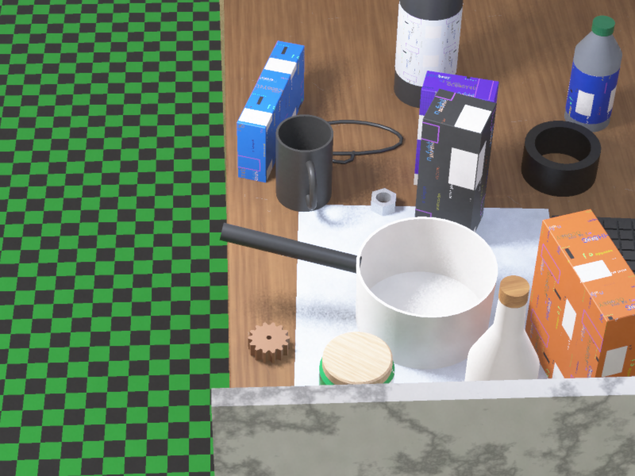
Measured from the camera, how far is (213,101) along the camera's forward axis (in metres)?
3.666

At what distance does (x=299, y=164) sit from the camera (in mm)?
2044

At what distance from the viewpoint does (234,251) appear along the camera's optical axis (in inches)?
80.58

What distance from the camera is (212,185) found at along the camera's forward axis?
3.458 meters

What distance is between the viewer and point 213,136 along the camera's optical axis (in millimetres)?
3577

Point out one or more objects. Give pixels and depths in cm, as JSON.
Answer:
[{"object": "bottle", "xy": [594, 77], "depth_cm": 216.2}, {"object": "box", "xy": [581, 301], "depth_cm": 175.3}]

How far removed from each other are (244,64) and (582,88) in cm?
49.8

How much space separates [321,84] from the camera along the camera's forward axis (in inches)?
90.44

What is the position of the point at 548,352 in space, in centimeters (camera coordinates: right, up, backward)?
(27.5, -13.6, -188.0)

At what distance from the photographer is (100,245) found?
10.886 ft

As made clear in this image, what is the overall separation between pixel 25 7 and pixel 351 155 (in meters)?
1.951

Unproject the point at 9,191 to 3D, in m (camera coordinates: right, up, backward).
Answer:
(-0.668, 0.101, -3.433)

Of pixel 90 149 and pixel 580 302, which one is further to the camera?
pixel 90 149

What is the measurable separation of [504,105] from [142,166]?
4.575 feet

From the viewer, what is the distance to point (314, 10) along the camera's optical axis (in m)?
2.426

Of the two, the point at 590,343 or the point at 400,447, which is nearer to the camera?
the point at 400,447

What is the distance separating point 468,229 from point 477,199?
9.0 cm

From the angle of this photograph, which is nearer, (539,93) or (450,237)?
(450,237)
